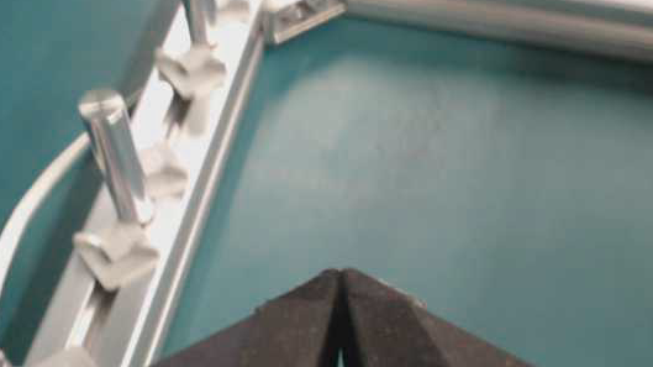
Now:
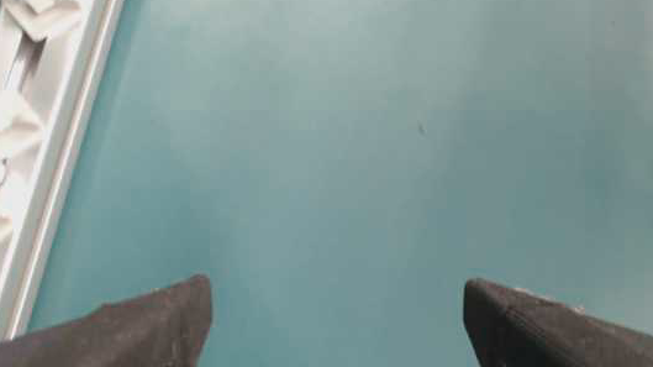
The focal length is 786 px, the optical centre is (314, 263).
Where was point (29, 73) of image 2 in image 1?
[97, 326]
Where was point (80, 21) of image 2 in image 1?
[156, 271]
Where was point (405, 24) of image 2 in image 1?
[497, 267]
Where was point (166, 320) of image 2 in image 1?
on the gripper
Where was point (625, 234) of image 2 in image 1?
out of view
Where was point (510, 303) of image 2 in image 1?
on the gripper
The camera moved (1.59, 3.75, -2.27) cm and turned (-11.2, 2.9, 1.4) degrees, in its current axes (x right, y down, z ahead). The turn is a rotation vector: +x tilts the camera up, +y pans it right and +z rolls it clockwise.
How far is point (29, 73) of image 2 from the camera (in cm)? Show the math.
Same point in image 1: (97, 326)
Lens distortion: small
Without the rotation = (97, 326) rotated by (11.2, -2.9, -1.4) degrees = (52, 177)
Parallax in y = 177 - 73 = 104 px
Pixels from centre = 177 - 263 = -86 px
Depth = (focal length * move down - pixels from centre * move ahead) / parallax = (786 * 3.75 - (-86) * (-2.27)) / 104 = (2947.5 - 195.22) / 104 = 2752.28 / 104 = 26.5 cm
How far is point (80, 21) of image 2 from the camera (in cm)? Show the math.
Same point in image 1: (156, 271)
Lens distortion: small
Without the rotation = (156, 271) rotated by (11.2, -2.9, -1.4) degrees = (109, 119)
Parallax in y = 119 - 21 = 98 px
Pixels from centre = 119 - 263 = -144 px
Depth = (focal length * move down - pixels from centre * move ahead) / parallax = (786 * 3.75 - (-144) * (-2.27)) / 98 = (2947.5 - 326.88) / 98 = 2620.62 / 98 = 26.7 cm
